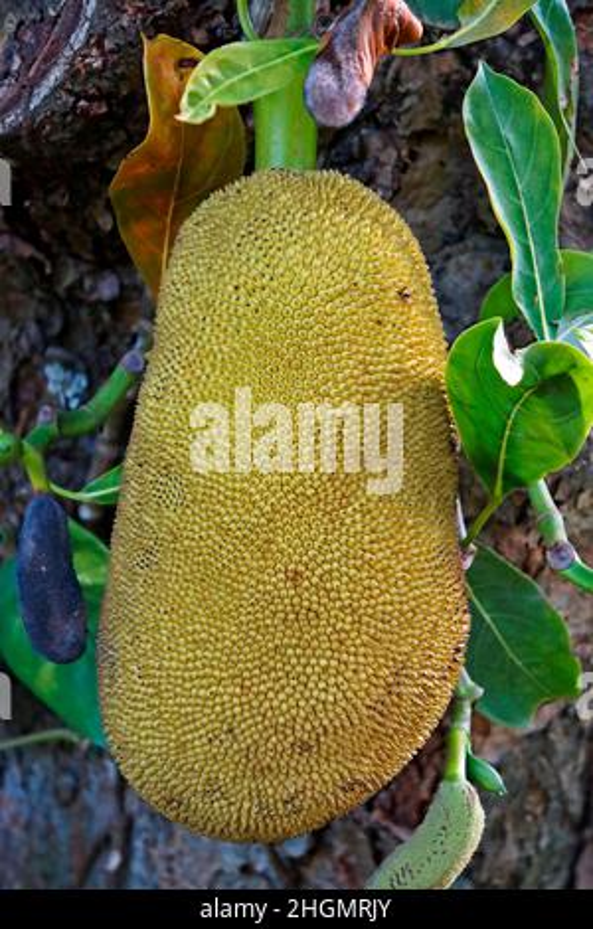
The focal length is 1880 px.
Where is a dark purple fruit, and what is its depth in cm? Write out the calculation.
Position in the image: (50, 584)
Edges: (38, 495), (62, 663)
Size in pixels = √((62 − 38)² + (663 − 495)²) = 170 px
Actual size ≈ 9.5 cm
Depth = focal length × actual size ÷ size in pixels = 1880 × 9.5 ÷ 170 = 105.1 cm
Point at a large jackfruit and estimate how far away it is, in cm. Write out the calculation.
Position in the image: (297, 558)
Edges: (255, 837), (315, 172)
Size in pixels = √((315 − 255)² + (837 − 172)²) = 668 px
Actual size ≈ 34.7 cm
Depth = focal length × actual size ÷ size in pixels = 1880 × 34.7 ÷ 668 = 97.7 cm
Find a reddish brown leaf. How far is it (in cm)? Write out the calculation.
Position in the image: (172, 161)
Edges: (155, 295), (194, 48)
Size in pixels = √((194 − 155)² + (295 − 48)²) = 250 px
Actual size ≈ 14.5 cm
Depth = focal length × actual size ÷ size in pixels = 1880 × 14.5 ÷ 250 = 109.0 cm
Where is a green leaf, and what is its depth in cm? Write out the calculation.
Position in the image: (520, 188)
Edges: (487, 66), (552, 335)
Size in pixels = √((552 − 487)² + (335 − 66)²) = 277 px
Actual size ≈ 15.3 cm
Depth = focal length × actual size ÷ size in pixels = 1880 × 15.3 ÷ 277 = 103.8 cm
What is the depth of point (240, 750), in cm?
96.7
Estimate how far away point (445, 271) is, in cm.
119.5
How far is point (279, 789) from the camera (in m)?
0.973
